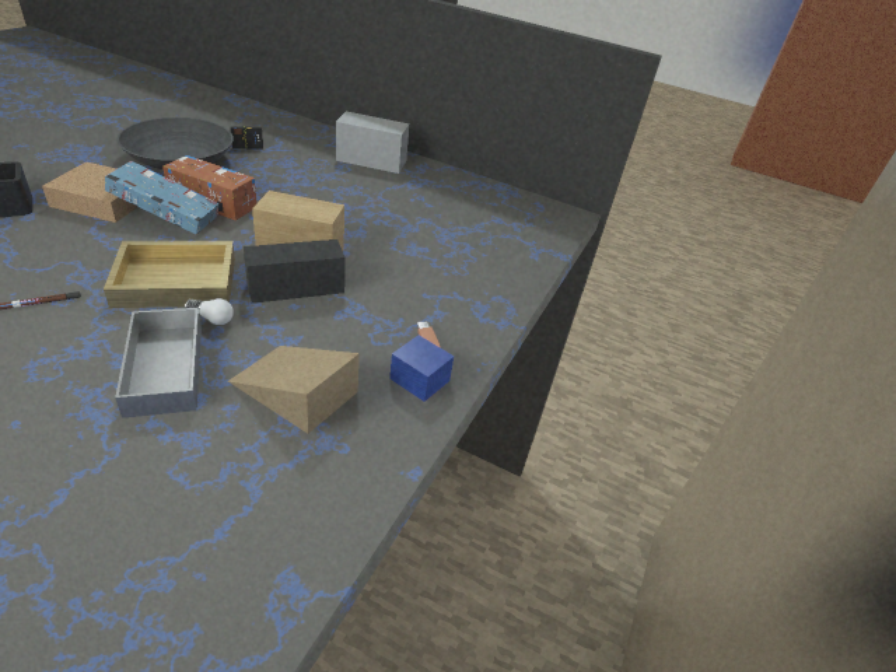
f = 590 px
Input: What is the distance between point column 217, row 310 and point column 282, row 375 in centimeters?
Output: 13.0cm
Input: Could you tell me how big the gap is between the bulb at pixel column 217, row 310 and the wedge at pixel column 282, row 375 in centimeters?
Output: 6.4cm
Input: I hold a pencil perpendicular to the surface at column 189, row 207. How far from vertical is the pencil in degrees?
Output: 15 deg
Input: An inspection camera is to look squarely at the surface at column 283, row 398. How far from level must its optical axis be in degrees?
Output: 1 deg
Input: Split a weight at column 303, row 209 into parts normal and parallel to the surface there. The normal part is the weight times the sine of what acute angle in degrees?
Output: 90 deg
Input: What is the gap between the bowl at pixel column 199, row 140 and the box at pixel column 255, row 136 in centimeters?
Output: 0.8cm
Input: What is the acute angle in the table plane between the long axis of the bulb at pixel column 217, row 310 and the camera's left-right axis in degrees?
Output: 9 deg
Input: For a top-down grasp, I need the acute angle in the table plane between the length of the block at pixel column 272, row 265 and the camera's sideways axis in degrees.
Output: 21 deg
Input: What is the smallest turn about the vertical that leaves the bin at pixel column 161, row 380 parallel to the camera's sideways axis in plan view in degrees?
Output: 75 deg
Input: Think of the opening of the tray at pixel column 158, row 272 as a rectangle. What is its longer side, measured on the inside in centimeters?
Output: 11.3cm
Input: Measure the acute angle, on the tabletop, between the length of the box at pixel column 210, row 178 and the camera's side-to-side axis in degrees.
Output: 23 deg
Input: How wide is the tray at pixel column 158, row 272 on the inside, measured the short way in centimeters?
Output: 8.4cm
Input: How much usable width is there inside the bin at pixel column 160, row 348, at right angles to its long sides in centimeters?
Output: 6.0cm
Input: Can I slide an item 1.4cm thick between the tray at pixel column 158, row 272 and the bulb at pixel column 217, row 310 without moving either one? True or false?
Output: False
